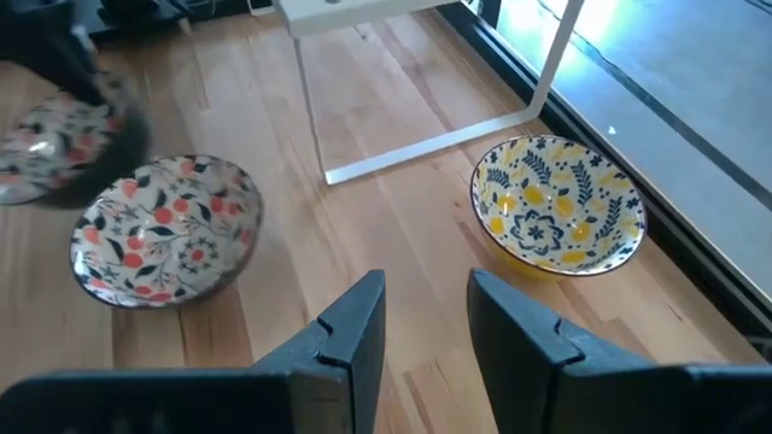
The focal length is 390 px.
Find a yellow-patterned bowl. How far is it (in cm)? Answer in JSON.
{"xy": [557, 217], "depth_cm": 31.5}
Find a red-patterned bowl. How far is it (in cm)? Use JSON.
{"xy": [163, 229], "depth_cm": 30.2}
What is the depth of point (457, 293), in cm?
29.2
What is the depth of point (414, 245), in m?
0.315
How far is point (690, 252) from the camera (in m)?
0.293
